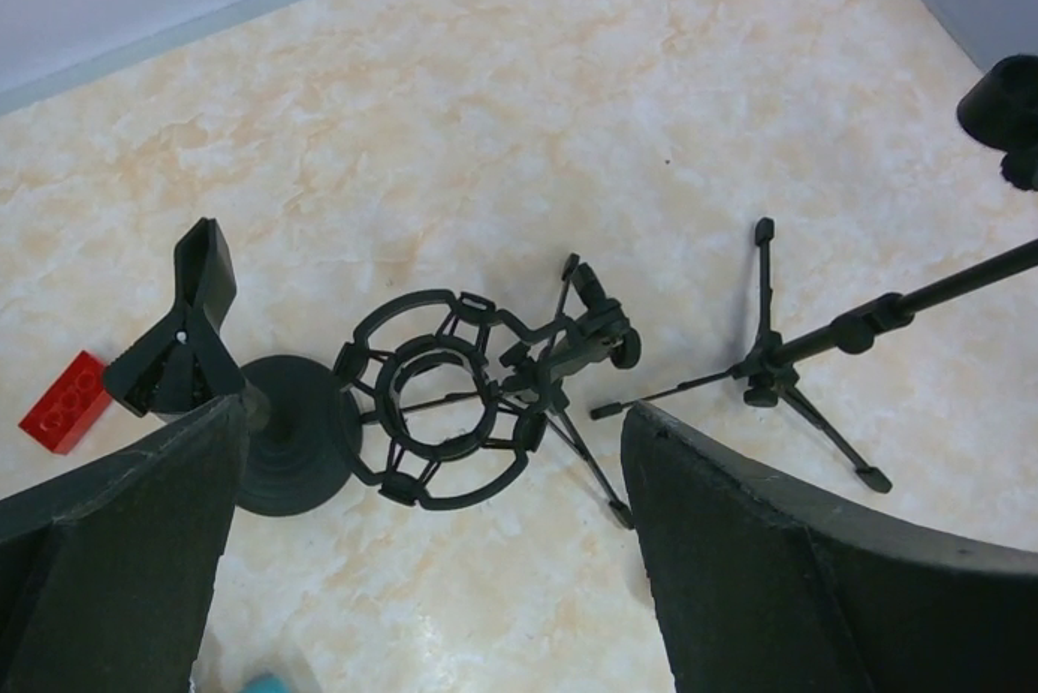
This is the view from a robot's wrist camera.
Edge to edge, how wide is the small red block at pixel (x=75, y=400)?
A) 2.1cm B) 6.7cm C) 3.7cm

C)

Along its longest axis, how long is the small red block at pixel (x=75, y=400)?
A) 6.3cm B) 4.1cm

A)

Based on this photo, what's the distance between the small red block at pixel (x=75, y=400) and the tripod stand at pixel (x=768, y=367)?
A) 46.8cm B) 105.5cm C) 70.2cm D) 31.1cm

A)

